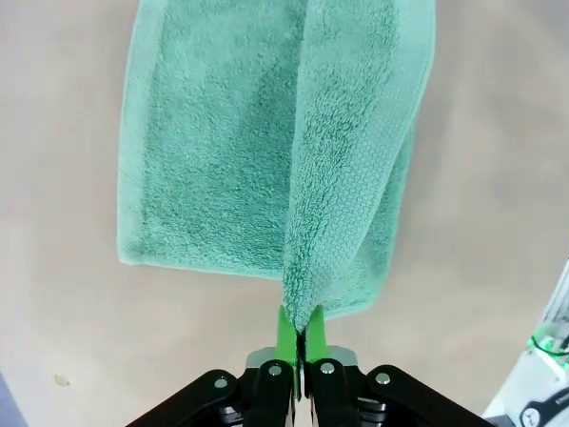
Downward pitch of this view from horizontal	71°
